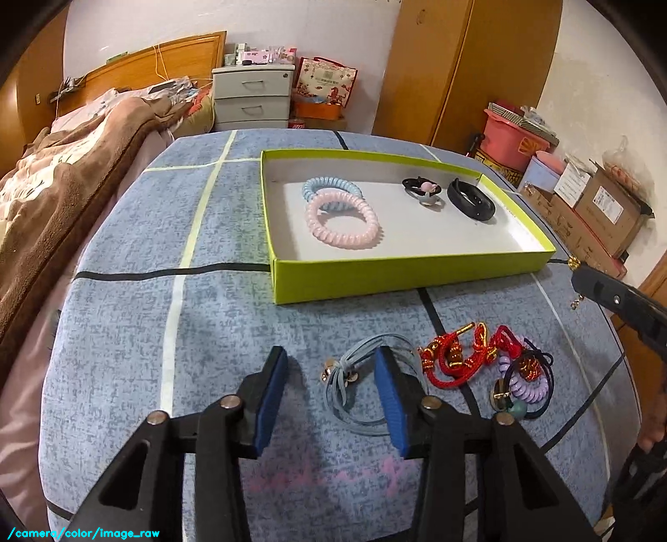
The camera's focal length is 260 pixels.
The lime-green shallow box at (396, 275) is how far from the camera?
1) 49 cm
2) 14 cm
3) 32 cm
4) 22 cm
2

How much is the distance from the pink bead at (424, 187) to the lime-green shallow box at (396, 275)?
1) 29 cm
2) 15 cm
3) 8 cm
2

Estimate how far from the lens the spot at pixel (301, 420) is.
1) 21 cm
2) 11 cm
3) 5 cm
2

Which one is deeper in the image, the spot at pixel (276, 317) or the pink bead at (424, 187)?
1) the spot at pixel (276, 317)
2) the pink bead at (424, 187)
2

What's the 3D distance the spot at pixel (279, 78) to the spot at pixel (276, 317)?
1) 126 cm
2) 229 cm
1

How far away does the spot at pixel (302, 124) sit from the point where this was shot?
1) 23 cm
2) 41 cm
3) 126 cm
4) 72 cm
3

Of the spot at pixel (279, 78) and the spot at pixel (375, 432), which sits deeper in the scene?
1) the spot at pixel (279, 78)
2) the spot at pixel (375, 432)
1

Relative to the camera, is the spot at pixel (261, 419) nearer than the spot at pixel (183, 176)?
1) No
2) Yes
2

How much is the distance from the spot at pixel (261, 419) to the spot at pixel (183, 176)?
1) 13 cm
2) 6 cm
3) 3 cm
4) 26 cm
4

